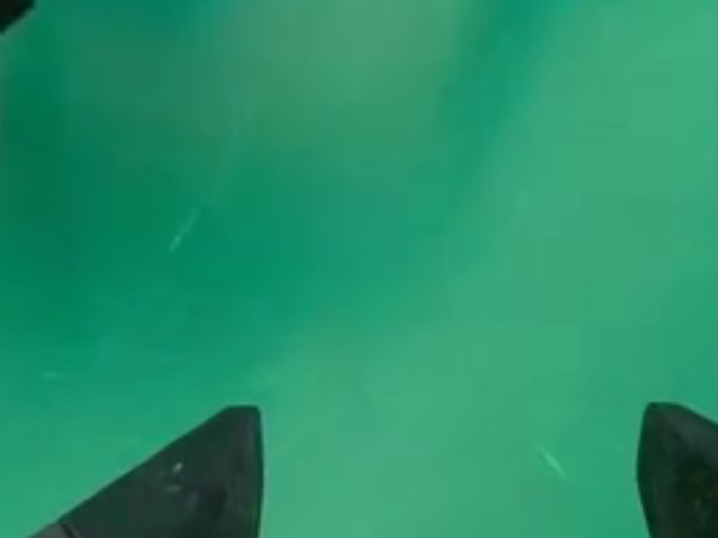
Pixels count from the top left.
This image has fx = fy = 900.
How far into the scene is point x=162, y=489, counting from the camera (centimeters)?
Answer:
8.0 centimetres.
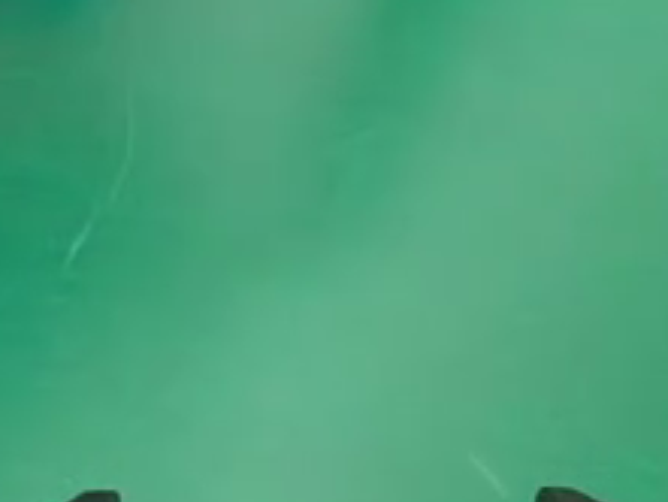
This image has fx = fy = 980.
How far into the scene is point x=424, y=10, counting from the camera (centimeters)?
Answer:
36.7 centimetres.
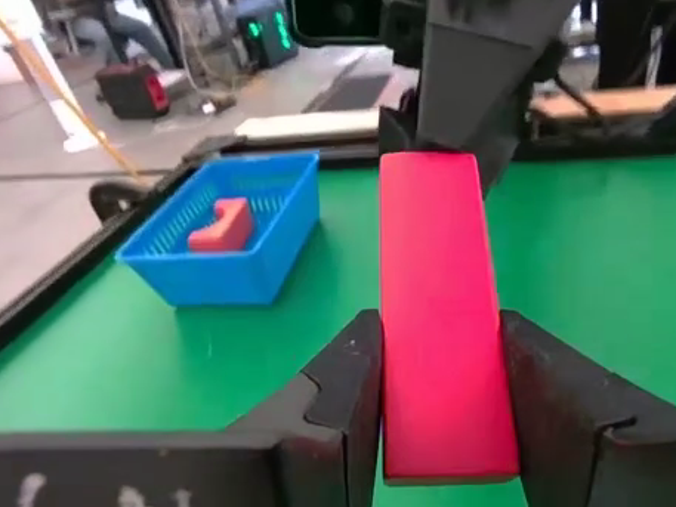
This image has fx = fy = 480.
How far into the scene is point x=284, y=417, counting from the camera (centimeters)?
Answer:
6.3 centimetres.
